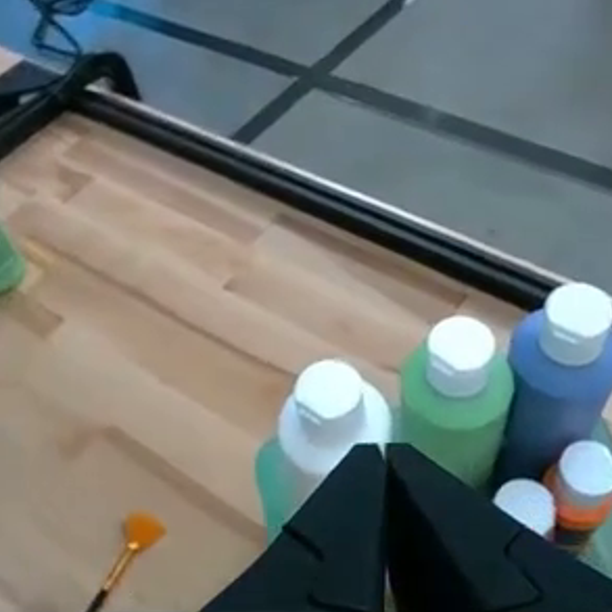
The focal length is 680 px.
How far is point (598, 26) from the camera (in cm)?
211.9
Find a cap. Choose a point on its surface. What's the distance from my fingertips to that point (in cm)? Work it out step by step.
Where the fingertips would meet: at (396, 479), depth ~ 10.9 cm
Cap: at (577, 308), depth ~ 27.7 cm
Ahead = object depth - fingertip depth = 27.7 - 10.9 = 16.8 cm
Right of the fingertips ~ 9.0 cm
Down from the fingertips ~ -4.1 cm
Total distance = sqrt(ahead**2 + right**2 + down**2) = sqrt(16.8**2 + 9.0**2 + (-4.1)**2) = 19.5 cm
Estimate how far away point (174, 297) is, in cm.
52.2
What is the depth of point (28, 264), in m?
0.558
